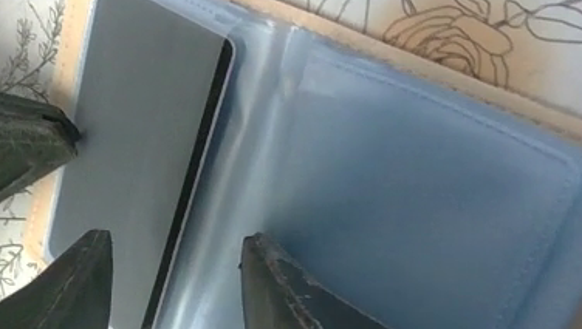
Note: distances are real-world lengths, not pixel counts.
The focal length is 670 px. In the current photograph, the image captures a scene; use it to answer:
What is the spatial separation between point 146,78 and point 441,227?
0.086 metres

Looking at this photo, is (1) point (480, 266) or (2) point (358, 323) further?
(1) point (480, 266)

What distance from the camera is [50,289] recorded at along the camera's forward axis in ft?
0.331

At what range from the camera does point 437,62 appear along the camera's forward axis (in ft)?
0.427

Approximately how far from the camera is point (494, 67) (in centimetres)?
12.5

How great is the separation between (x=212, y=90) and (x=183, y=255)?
4.4 centimetres

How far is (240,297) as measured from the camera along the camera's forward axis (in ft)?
0.523

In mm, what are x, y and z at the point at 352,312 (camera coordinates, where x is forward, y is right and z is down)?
(99, 8, 21)

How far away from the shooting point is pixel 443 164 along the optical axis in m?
0.127

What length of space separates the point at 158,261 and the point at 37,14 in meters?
0.093

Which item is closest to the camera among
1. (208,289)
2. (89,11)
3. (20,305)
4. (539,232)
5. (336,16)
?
(20,305)

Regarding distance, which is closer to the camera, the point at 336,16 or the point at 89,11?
the point at 336,16

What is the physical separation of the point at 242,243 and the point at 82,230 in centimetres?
6.4

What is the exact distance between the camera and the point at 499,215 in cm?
12.2

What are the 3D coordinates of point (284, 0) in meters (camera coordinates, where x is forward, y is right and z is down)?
(0.150, -0.002, -0.036)

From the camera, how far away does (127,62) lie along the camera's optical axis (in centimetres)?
17.6

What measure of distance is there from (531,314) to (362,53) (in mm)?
57

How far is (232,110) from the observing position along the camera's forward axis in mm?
157

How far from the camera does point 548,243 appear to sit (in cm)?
11.8

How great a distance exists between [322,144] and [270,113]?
0.61 inches

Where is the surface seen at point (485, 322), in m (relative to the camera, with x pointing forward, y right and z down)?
(0.125, 0.034, 0.028)

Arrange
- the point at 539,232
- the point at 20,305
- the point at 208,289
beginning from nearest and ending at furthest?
the point at 20,305 → the point at 539,232 → the point at 208,289

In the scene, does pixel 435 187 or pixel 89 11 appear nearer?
pixel 435 187
